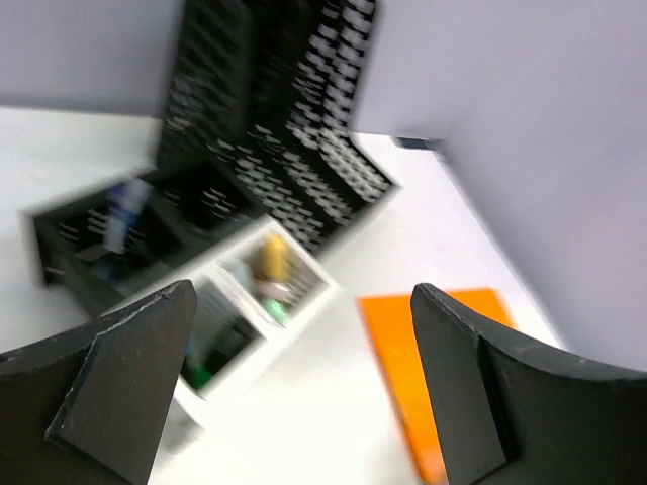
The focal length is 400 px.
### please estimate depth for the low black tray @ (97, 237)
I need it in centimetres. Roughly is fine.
About 36cm from the camera.

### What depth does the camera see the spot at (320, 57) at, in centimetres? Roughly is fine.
It's roughly 55cm from the lens.

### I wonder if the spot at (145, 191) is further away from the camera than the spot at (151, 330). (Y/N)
Y

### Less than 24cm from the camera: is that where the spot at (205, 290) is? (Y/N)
N

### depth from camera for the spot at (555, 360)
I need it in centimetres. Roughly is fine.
I'd say 8cm.

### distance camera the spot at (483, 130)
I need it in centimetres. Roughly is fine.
The spot at (483, 130) sits about 88cm away.

